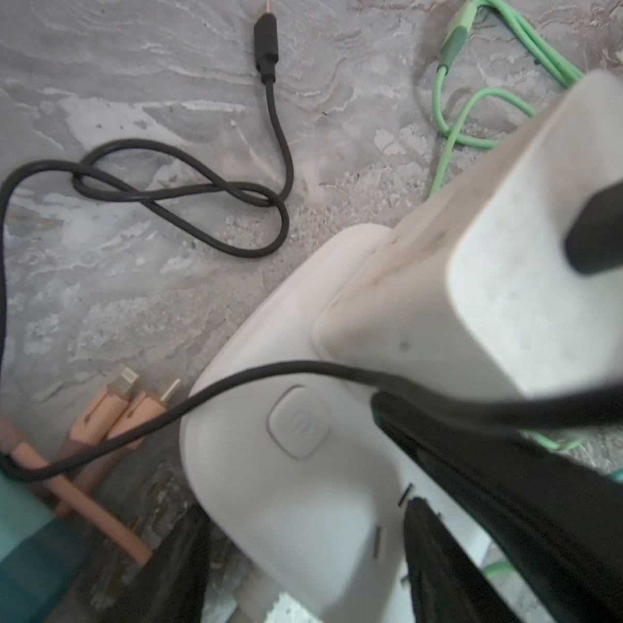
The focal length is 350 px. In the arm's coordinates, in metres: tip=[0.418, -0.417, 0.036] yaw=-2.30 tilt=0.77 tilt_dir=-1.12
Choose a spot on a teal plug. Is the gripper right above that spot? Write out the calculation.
Teal plug: pixel (462, 22)
Spot straight below the gripper: (303, 520)
Offset right in the image ≈ 0.081 m
Offset up in the image ≈ 0.196 m
Image right, in the arm's axes = (cos(yaw), sin(yaw)) = (cos(-2.30), sin(-2.30)) = (-0.666, -0.746)
Image up, in the arm's axes = (-sin(yaw), cos(yaw)) = (0.746, -0.666)
Move = offset right × image right + offset up × image up = 0.081 × (-0.666, -0.746) + 0.196 × (0.746, -0.666) = (0.092, -0.191) m
Target = tip + move = (0.418, -0.417) + (0.092, -0.191) = (0.510, -0.608) m
Distance to move = √(0.092² + (-0.191)²) = 0.212 m
Lined up (within 0.02 m)? 0.212 ≥ 0.02, so no
